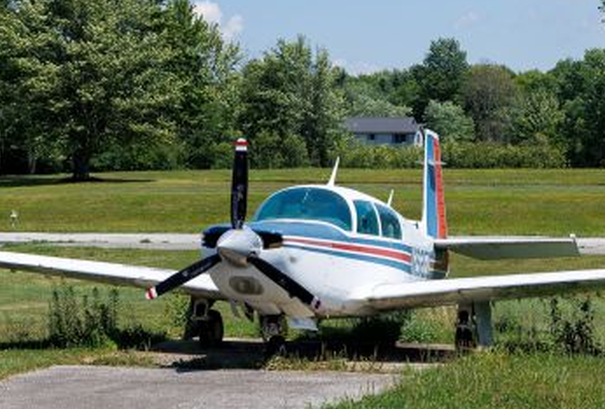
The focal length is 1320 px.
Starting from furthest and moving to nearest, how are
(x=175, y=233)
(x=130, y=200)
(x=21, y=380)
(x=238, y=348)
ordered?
(x=130, y=200)
(x=175, y=233)
(x=238, y=348)
(x=21, y=380)

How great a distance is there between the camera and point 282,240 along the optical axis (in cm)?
1721

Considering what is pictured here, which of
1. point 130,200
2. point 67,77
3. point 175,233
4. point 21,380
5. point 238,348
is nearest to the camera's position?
point 21,380

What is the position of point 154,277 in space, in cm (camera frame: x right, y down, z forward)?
(-228, 112, 2043)

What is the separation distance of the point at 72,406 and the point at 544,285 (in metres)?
6.93

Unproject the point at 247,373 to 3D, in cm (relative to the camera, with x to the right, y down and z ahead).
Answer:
(-72, 220, 1719)

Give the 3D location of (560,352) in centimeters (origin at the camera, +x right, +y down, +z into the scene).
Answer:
(353, 202, 1787)

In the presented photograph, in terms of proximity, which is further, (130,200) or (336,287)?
(130,200)

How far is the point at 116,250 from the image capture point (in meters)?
39.6

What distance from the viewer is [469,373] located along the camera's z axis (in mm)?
15564

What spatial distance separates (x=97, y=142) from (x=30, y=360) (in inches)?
2354

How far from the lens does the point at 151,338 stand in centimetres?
2106

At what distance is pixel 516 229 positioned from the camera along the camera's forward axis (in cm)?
5224

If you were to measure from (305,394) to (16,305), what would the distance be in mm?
13662

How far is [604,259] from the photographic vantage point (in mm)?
36447

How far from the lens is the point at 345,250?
18.1m

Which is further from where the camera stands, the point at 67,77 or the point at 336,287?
the point at 67,77

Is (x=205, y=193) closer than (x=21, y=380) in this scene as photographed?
No

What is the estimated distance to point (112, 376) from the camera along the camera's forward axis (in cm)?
1689

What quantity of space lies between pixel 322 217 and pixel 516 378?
4.17 m

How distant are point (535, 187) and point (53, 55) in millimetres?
28679

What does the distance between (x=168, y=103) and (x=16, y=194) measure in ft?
41.7

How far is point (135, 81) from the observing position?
248ft
